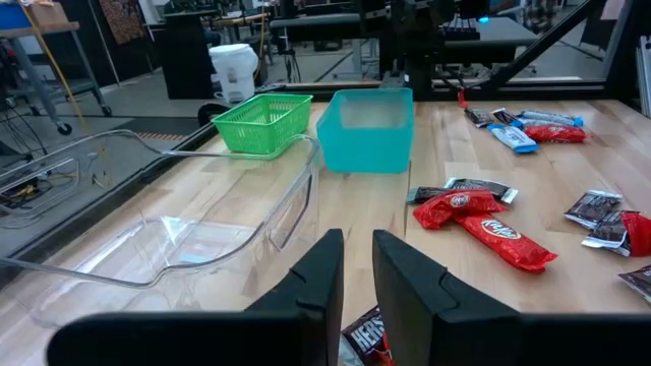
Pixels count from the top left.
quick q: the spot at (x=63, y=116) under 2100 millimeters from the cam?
no

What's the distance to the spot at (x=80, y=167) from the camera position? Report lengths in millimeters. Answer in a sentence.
The spot at (x=80, y=167) sits about 2672 millimeters away.

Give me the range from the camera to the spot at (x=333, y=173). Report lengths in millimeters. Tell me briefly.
448 millimeters or so.

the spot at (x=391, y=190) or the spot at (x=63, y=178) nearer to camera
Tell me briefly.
Closer: the spot at (x=391, y=190)

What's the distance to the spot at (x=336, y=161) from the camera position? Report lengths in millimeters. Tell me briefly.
Roughly 439 millimeters from the viewpoint.

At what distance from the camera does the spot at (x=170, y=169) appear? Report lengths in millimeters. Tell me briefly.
About 504 millimeters.

